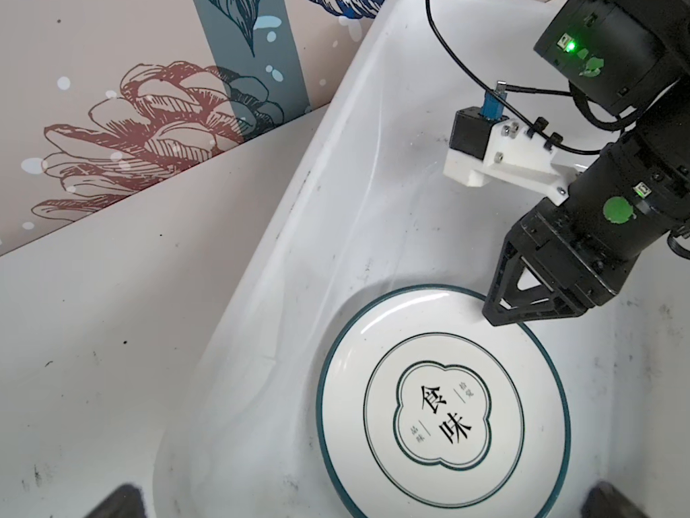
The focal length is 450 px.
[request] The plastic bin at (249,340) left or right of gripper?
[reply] left
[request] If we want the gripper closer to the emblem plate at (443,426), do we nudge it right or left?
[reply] right
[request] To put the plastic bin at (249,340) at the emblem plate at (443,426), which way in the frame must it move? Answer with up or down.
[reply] down
